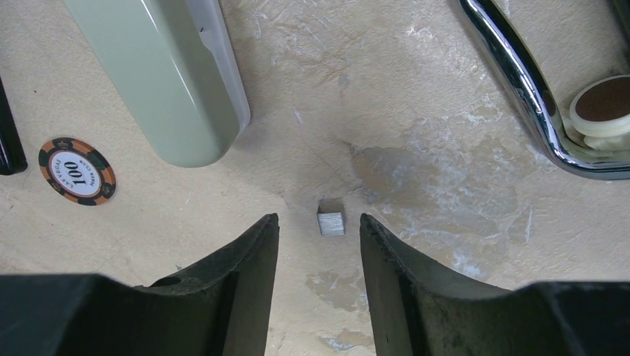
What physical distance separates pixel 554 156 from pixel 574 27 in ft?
0.155

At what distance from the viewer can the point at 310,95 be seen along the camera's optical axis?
0.452ft

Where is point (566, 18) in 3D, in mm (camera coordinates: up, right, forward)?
(59, 87, 113)

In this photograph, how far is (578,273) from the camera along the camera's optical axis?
0.167 metres

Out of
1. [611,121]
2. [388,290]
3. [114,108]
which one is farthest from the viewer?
[114,108]

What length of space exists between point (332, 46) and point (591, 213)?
0.142 metres

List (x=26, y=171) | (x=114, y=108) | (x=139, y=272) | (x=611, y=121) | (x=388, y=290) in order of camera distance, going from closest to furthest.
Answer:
(x=388, y=290) → (x=611, y=121) → (x=114, y=108) → (x=26, y=171) → (x=139, y=272)

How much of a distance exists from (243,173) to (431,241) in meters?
0.102

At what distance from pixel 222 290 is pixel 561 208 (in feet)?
0.515

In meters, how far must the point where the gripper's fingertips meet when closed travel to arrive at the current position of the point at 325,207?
0.022

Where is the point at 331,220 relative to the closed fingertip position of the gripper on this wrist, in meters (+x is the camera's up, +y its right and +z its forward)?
(0.007, 0.007, 0.011)

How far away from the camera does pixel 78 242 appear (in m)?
0.199

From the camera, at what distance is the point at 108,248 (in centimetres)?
19.8

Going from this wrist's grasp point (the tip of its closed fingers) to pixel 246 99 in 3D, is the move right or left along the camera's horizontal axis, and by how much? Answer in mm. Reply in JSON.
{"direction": "left", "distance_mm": 30}

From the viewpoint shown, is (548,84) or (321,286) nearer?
(548,84)

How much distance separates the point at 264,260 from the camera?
0.108 meters

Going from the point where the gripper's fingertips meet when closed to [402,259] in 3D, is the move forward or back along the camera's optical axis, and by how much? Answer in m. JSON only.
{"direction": "back", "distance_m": 0.057}

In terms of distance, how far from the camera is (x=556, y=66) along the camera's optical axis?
0.397ft

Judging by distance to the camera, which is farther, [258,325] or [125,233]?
[125,233]

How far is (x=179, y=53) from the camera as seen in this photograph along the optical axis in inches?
3.74

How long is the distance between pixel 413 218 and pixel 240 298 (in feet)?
0.350

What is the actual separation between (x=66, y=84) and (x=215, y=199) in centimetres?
8.6

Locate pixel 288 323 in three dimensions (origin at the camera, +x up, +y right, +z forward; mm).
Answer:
(-94, -21, 213)

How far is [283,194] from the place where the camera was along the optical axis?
0.164 metres

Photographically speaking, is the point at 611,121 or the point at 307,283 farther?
the point at 307,283

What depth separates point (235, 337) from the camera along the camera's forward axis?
0.247ft

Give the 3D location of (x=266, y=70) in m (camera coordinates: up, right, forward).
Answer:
(0.047, -0.023, 0.135)
